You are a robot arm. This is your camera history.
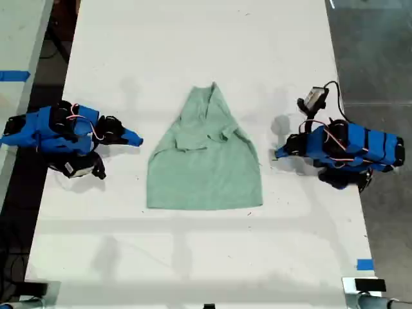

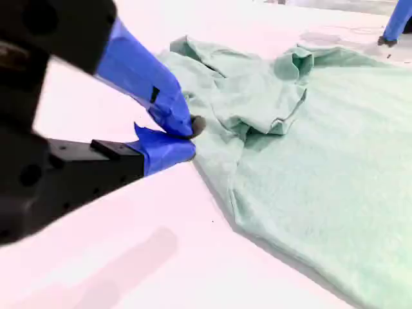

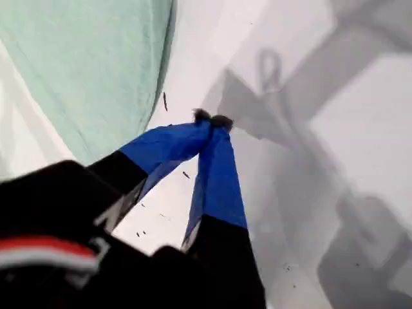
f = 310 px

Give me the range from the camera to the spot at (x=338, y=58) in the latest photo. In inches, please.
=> 4.6 inches
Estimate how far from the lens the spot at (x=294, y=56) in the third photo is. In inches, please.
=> 5.0 inches
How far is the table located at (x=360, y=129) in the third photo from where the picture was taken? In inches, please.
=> 4.7 inches
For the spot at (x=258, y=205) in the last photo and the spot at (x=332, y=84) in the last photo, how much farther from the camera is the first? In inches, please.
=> 1.7 inches
